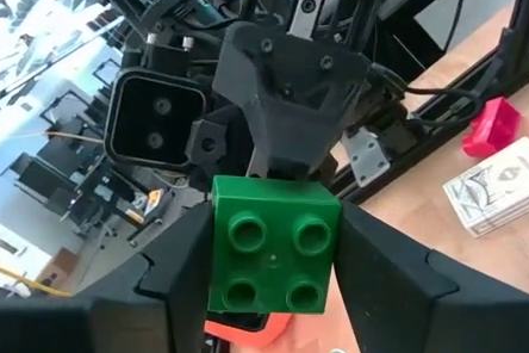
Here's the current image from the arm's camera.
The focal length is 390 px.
- the green four-stud brick aperture needed (inches): 1.1
- the green four-stud brick z distance from camera (inches): 3.7
